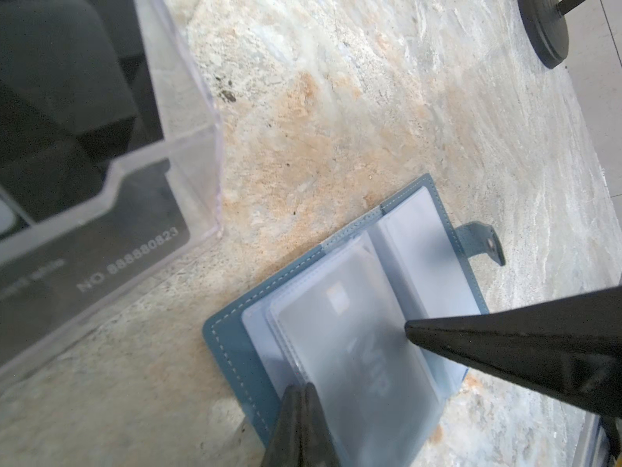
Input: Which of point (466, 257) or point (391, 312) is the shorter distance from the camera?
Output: Point (391, 312).
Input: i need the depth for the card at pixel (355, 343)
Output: 0.108 meters.
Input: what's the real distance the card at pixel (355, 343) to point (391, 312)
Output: 0.025 meters.
